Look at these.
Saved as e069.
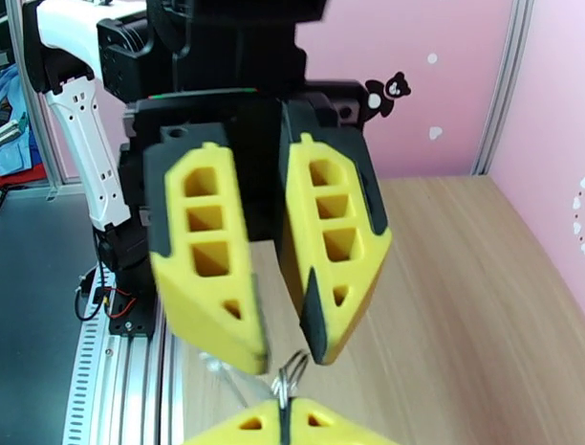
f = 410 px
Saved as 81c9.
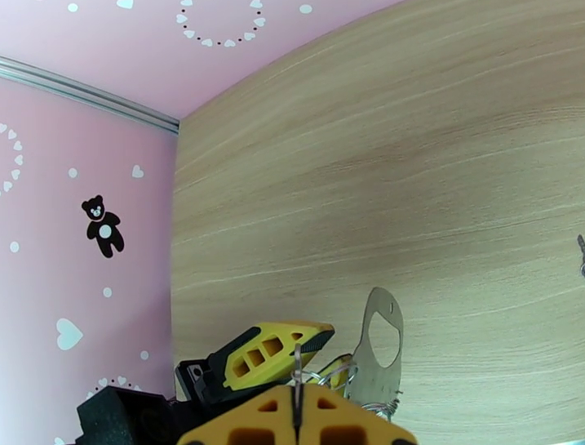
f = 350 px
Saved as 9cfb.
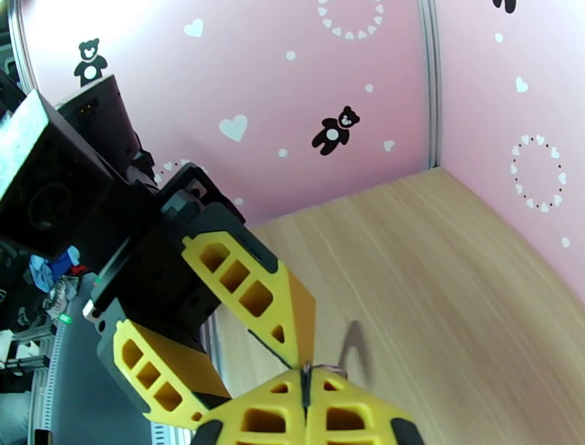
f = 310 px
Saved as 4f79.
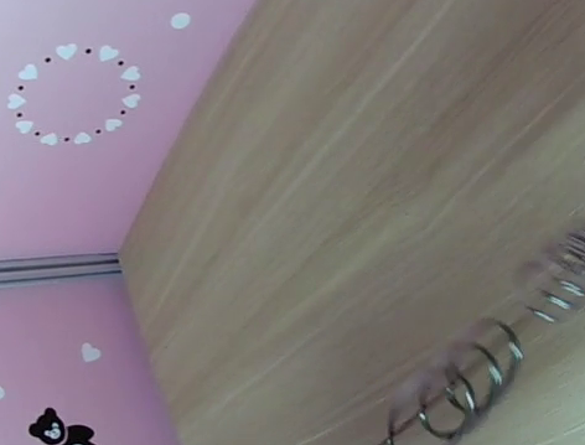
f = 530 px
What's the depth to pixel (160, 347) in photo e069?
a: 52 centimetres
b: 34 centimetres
a
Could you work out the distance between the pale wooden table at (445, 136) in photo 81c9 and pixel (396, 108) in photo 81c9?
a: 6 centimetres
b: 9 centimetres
b
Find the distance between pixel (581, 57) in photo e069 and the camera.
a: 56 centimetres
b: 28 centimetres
a
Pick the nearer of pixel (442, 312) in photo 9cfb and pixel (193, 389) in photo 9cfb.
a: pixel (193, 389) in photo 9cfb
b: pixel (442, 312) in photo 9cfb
a
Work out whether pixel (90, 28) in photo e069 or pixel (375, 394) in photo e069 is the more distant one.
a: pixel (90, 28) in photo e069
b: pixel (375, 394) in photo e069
b
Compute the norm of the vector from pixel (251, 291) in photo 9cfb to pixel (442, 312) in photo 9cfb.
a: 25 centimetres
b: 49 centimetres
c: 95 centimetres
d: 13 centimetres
b
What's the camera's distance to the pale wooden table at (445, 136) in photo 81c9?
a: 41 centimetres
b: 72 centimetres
a
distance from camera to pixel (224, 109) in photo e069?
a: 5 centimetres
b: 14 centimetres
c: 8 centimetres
b
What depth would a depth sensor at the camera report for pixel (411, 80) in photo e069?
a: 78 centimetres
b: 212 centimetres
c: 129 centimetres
a
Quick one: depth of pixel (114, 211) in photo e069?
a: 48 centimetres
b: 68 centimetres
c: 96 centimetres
a
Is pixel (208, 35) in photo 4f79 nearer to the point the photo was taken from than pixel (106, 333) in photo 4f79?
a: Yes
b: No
a
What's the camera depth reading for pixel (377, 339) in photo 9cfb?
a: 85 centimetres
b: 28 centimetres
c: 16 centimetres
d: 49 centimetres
d
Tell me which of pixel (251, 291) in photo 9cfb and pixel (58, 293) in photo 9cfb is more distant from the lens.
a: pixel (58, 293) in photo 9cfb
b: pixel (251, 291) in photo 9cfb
a
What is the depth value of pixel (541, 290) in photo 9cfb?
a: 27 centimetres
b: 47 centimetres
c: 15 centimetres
b
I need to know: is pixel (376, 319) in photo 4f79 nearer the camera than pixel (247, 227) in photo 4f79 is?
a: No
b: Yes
b
